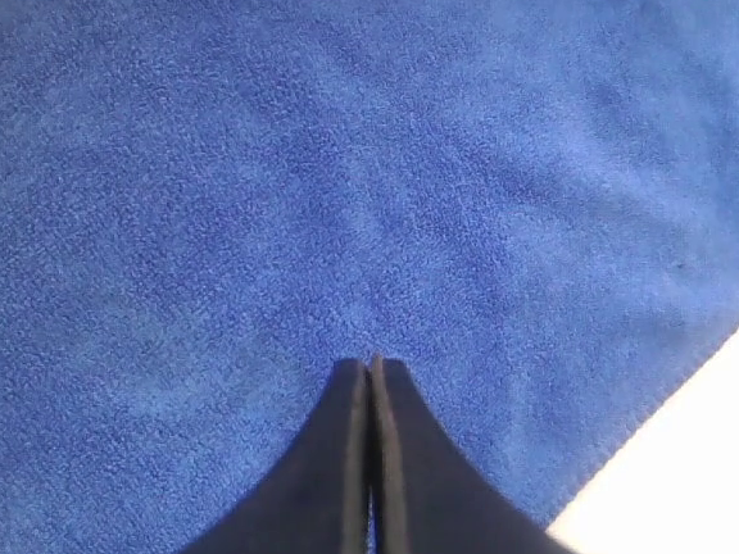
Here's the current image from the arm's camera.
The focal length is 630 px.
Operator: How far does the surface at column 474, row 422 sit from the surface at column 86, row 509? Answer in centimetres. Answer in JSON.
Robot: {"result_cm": 10.4}
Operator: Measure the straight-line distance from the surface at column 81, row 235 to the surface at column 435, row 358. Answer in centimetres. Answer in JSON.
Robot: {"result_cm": 10.1}
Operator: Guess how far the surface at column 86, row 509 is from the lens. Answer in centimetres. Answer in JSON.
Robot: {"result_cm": 15.3}
